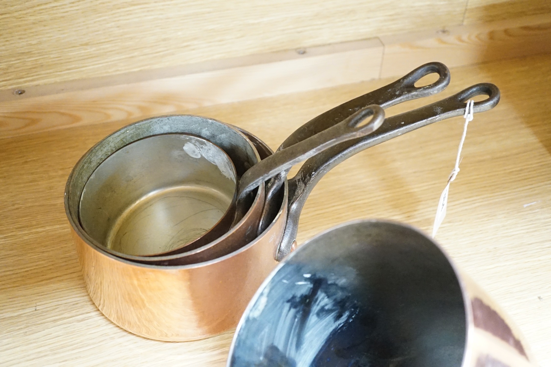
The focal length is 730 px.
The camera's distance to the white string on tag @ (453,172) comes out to 21.1 inches.
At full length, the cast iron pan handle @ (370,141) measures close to 7.7 inches.
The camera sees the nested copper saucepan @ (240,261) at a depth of 19.0 inches.
